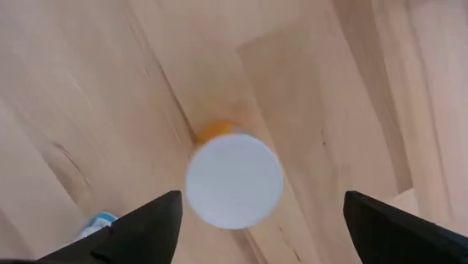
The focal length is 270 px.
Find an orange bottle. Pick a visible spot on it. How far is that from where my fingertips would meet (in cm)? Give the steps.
Where the fingertips would meet: at (267, 201), depth ≈ 10.9 cm
Orange bottle: at (235, 179), depth ≈ 12.8 cm
Forward = object depth - fingertip depth = 12.8 - 10.9 = 1.9 cm
Right of the fingertips ≈ -1.3 cm
Down from the fingertips ≈ -0.7 cm
Distance = sqrt(forward^2 + right^2 + down^2) = sqrt(1.9^2 + (-1.3)^2 + (-0.7)^2) = 2.4 cm
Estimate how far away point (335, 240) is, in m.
0.224
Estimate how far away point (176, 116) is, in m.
0.178
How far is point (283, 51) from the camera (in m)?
0.178
